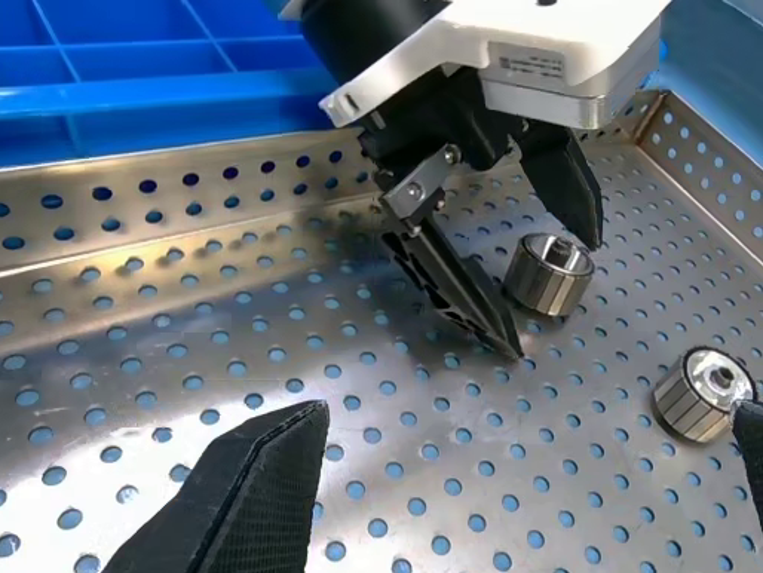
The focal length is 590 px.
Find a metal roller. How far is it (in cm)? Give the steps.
Position in the image: (695, 397)
Edge pixels: (671, 428), (732, 360)
Apparent size = sqrt((732 - 671)^2 + (428 - 360)^2) = 91 px
True size: about 3.8 cm
Depth = focal length * true size / apparent size = 590 * 3.8 / 91 = 24.6 cm
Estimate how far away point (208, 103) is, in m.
0.19
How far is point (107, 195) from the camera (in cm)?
20.3
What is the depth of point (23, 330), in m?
0.19
